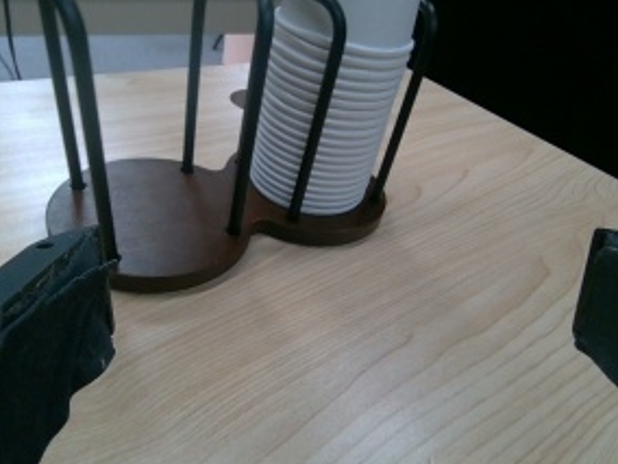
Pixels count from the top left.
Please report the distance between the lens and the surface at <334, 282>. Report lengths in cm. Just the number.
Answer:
25.8
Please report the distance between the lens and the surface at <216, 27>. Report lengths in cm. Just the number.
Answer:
157.3
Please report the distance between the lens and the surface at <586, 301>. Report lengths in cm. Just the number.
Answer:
9.1
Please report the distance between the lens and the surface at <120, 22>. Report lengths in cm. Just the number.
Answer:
138.3
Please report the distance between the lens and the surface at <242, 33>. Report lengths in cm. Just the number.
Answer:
164.0
